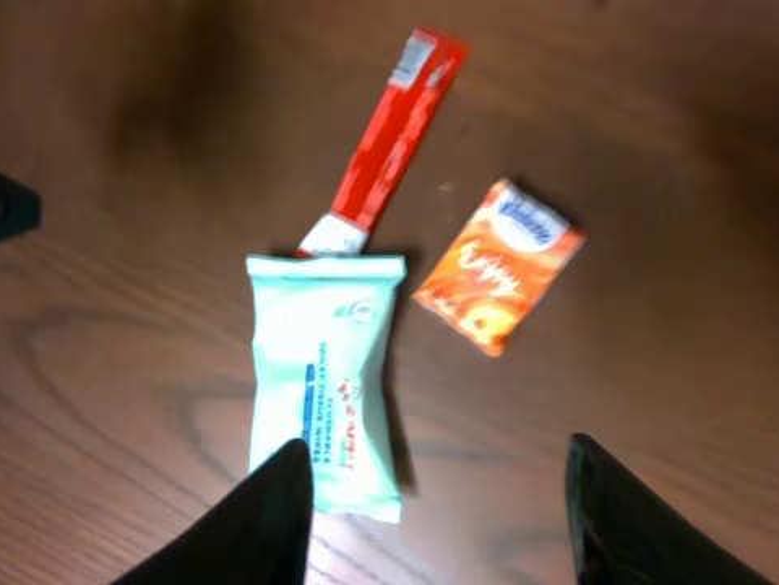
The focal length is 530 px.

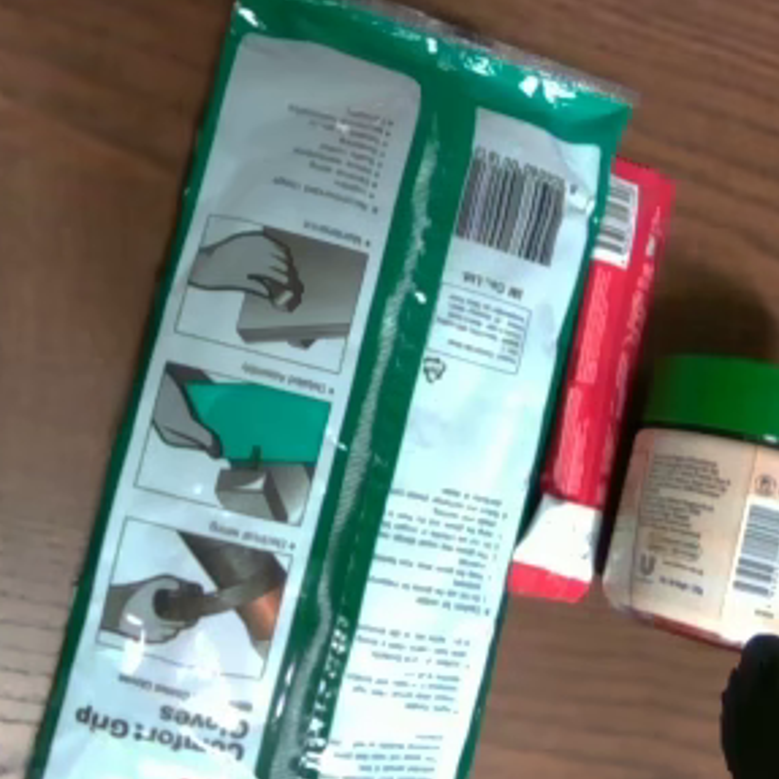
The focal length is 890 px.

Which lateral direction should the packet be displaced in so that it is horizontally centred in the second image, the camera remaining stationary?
right

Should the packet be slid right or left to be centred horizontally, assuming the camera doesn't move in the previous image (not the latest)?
left

